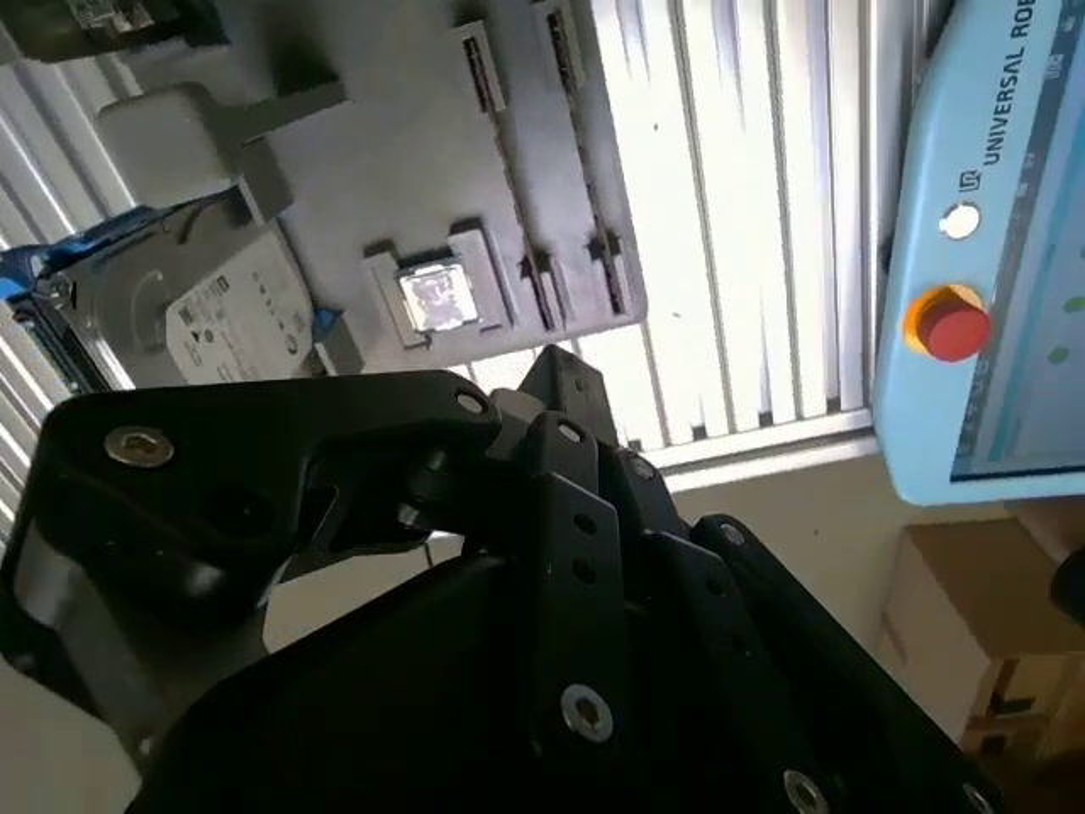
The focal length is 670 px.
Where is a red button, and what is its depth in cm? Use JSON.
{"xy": [955, 329], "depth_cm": 31.3}
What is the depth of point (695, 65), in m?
0.302
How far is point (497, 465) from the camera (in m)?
0.108
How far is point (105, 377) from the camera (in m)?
0.215
